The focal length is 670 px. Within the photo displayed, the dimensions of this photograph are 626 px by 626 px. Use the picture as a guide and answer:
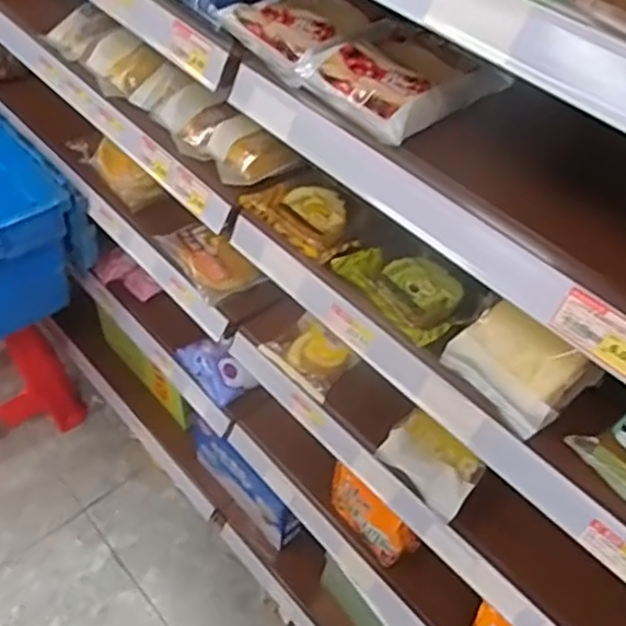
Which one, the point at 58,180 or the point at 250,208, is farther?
the point at 58,180

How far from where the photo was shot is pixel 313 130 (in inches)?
26.37

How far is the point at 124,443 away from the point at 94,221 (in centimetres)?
70.9

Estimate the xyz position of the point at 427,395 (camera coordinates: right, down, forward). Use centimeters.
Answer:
(12.2, 8.8, 71.0)

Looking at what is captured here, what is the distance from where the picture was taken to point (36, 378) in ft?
5.685

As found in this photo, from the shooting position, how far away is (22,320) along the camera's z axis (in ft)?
4.316

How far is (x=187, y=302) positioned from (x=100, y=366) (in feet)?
2.470

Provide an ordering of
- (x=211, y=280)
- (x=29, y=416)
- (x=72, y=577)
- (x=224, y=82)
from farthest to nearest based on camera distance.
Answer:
(x=29, y=416) → (x=72, y=577) → (x=211, y=280) → (x=224, y=82)

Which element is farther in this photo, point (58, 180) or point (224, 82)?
point (58, 180)

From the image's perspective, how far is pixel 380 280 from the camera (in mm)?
740

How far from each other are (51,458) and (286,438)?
0.801 meters

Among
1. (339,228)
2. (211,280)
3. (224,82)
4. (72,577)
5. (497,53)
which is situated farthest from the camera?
(72,577)

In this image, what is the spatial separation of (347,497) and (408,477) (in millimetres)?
282

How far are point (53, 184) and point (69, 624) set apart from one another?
94.2 cm

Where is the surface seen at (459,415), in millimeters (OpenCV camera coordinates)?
(151, 106, 692)

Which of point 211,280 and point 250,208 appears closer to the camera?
point 250,208

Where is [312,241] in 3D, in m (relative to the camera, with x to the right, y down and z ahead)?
(-0.001, -0.083, 0.777)

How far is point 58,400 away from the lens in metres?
1.743

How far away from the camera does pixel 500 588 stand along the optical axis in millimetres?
814

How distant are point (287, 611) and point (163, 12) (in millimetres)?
1241

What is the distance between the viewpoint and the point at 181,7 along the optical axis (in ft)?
2.387

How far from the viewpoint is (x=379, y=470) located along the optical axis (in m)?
0.901

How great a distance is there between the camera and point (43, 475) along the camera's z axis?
1.658m
